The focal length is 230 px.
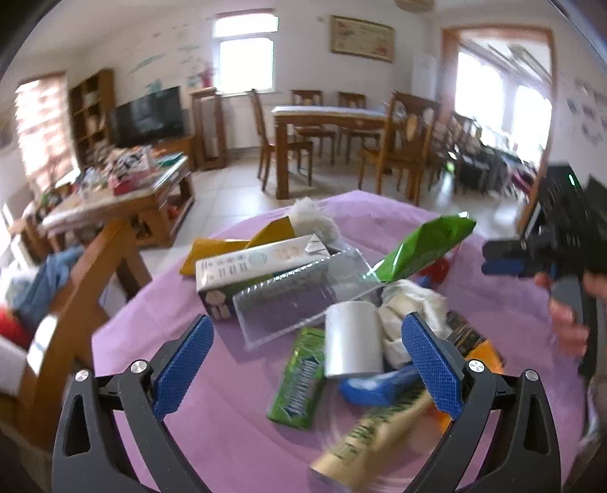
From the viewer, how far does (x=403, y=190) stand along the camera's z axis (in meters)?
2.218

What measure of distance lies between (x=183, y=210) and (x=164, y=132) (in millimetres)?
1730

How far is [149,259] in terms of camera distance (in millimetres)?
1404

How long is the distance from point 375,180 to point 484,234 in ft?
4.251

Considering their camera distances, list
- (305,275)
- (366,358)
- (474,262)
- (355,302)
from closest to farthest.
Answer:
(366,358) → (355,302) → (305,275) → (474,262)

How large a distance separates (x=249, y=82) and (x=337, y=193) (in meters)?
2.122

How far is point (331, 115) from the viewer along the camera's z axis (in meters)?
1.602

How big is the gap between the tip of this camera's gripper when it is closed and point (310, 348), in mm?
58

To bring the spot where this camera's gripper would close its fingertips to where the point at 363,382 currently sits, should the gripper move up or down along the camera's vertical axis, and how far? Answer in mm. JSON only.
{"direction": "down", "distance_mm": 49}

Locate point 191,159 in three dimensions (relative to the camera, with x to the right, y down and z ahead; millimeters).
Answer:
(-1481, -1253, 2642)

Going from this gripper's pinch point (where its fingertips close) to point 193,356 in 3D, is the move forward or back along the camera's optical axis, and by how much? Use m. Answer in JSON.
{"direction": "back", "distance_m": 0.047}

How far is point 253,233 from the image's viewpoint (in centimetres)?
31.4

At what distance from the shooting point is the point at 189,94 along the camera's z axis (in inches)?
83.88

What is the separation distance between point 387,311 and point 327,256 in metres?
0.080

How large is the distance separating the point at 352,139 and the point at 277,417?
3.305 metres

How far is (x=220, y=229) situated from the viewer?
1669 mm

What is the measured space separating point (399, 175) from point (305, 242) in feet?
7.526

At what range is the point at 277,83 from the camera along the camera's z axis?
254.3 cm

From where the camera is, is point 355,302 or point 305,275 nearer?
point 355,302

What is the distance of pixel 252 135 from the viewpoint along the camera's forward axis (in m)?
2.947

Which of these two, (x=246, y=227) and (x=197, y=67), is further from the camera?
(x=197, y=67)

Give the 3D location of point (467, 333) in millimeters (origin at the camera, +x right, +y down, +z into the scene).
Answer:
(171, 82, 192)

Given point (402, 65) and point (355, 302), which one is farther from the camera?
point (402, 65)

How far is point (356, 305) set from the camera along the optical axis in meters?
0.159

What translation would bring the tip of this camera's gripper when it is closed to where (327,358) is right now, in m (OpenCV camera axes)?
(0.016, 0.034, 0.014)

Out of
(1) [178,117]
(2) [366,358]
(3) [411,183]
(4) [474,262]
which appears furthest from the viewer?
(1) [178,117]

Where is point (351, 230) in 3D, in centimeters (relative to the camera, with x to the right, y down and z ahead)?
(6.9, -3.5, 33.1)
